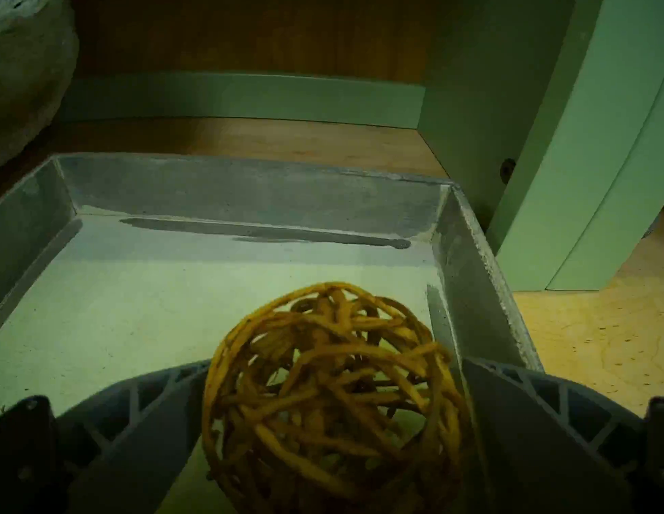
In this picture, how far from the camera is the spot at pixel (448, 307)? Approximately 7.3 in
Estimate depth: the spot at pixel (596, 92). Approximately 4.7 in
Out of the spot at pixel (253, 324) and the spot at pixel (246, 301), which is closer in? The spot at pixel (253, 324)
